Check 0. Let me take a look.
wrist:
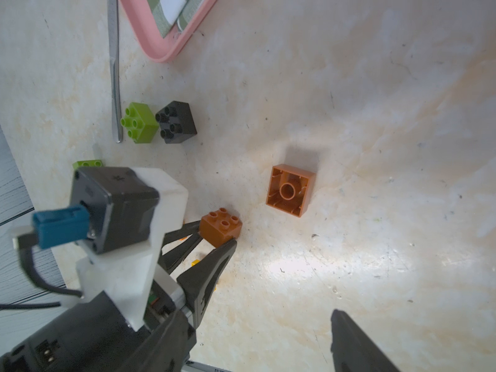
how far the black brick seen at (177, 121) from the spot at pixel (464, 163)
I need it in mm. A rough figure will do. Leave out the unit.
226
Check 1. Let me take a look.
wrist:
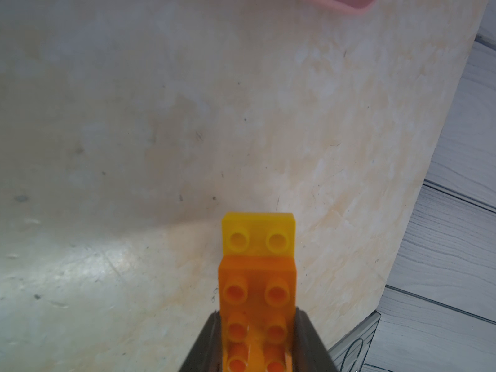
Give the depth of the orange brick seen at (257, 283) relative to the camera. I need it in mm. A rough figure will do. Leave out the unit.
80
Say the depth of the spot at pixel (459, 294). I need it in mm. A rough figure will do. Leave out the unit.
351
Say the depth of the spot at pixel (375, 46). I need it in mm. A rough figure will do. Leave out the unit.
173
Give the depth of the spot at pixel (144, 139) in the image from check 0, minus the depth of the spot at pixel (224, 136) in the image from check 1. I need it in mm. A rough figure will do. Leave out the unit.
139
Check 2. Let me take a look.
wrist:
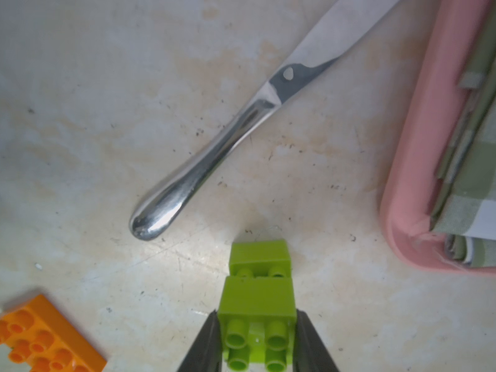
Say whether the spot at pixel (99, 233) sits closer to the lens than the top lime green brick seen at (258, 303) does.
no
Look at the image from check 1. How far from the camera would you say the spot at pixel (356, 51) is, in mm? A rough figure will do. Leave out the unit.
163
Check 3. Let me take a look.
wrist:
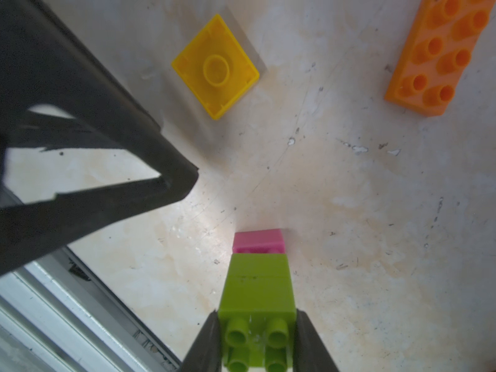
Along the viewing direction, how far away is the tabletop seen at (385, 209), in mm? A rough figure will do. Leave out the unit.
136
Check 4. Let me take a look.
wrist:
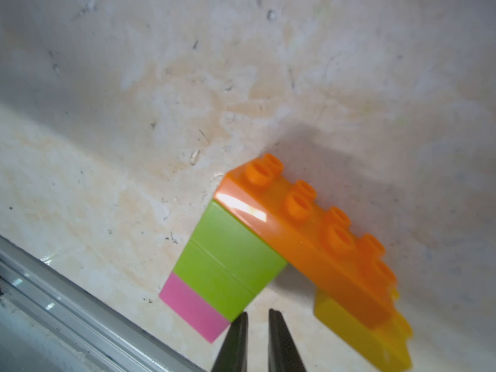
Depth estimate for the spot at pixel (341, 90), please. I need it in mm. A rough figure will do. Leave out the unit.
70
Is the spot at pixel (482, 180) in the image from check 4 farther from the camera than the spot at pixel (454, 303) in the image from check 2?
no
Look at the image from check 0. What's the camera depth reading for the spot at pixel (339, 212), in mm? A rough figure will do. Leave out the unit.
164
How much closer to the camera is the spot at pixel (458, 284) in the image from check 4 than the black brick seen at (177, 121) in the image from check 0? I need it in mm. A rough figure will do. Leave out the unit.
143
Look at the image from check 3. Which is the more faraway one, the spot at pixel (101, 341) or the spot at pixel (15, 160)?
spot at pixel (101, 341)
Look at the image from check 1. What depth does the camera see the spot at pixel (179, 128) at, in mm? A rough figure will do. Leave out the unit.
109
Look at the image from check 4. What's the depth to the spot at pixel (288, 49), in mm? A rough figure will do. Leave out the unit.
73
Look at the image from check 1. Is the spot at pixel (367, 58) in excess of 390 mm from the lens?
no
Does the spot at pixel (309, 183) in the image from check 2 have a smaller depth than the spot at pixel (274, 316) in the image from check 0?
yes
